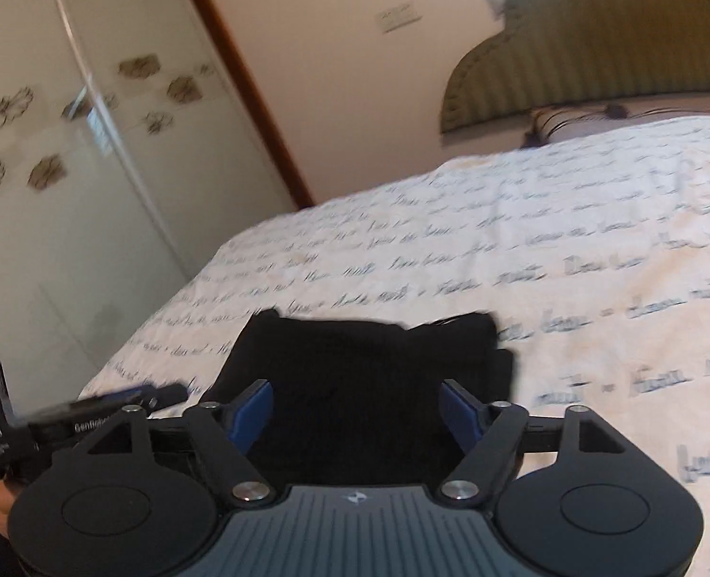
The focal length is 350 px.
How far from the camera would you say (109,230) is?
903 millimetres

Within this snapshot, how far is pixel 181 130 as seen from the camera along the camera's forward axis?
1214 millimetres

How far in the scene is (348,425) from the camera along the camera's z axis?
0.725ft

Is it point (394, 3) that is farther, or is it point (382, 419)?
point (394, 3)

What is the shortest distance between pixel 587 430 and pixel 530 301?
0.216 meters

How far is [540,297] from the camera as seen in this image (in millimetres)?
268

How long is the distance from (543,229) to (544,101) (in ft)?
3.677

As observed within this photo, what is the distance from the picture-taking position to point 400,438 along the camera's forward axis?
191mm

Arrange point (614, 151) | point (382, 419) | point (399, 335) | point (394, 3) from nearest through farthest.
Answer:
1. point (382, 419)
2. point (399, 335)
3. point (614, 151)
4. point (394, 3)

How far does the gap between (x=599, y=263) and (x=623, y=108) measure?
0.948 metres

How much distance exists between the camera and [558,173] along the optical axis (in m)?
0.457

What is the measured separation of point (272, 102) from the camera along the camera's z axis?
158.1cm

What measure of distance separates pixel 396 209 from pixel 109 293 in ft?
2.830

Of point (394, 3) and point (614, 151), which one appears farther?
point (394, 3)

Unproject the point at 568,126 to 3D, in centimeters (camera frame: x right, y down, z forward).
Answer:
(61.6, -48.3, 82.7)

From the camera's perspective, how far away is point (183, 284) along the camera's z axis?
1126mm

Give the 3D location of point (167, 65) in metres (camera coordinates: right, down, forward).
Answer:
(-0.798, -0.961, 1.149)
